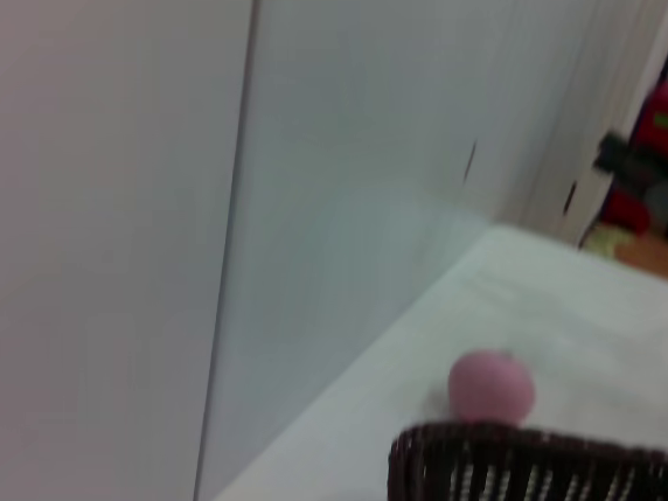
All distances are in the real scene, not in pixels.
Query: For the log: distance between the spot at (444, 116) and the spot at (82, 71)? Use a full sentence.
Result: Measured in 3D, the distance from the spot at (444, 116) to the spot at (82, 71) is 384 millimetres.
Query: Find the distance between the spot at (648, 257) and the camera. Use a full sentence.
Result: From the viewpoint of this photo, the spot at (648, 257) is 2249 millimetres away.
Query: Give the pixel coordinates of the peach.
Result: (491, 387)
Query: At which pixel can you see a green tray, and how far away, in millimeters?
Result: I can't see the green tray here.
